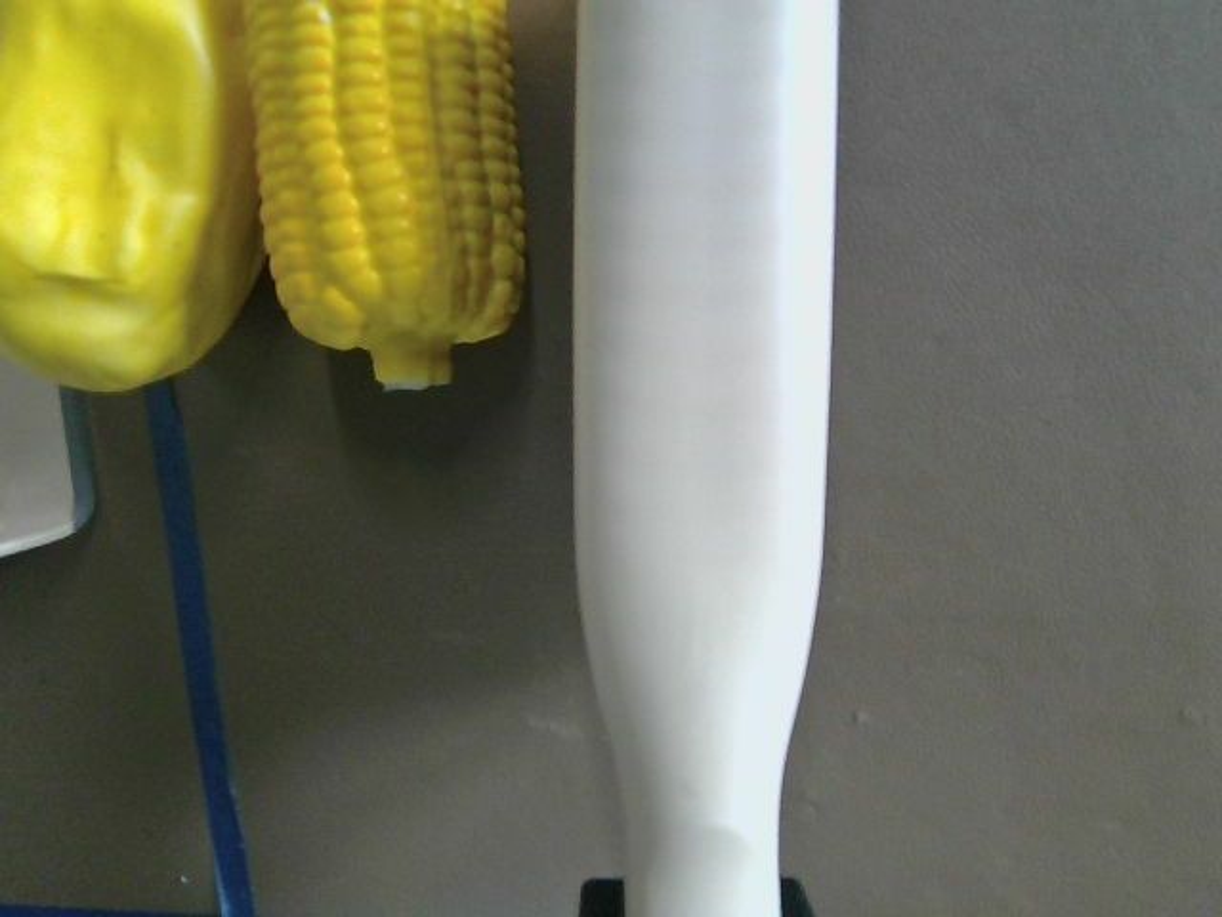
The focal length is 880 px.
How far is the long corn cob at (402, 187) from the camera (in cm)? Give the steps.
Actual size ≈ 4.9 cm
Edges: (263, 199), (518, 178)
Size in pixels = √((518 - 263)² + (199 - 178)²) = 256 px
Distance from the camera = focal length · actual size / size in pixels = 880 · 4.9 / 256 = 16.8 cm
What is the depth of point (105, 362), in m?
0.18
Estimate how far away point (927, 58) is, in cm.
18.1
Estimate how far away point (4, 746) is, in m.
0.25
